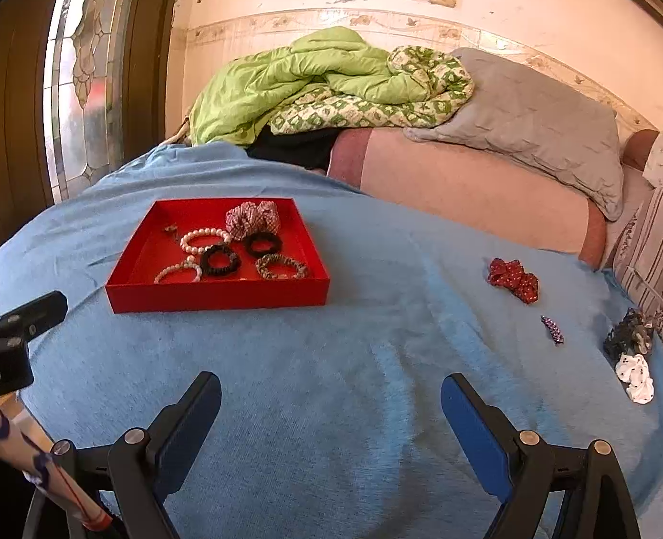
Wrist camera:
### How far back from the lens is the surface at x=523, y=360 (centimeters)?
27.6

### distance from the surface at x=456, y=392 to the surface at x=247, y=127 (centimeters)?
85.0

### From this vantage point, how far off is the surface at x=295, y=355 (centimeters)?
24.7

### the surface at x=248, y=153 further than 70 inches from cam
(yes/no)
no

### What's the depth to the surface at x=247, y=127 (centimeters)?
75.0

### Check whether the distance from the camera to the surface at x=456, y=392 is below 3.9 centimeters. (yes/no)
no

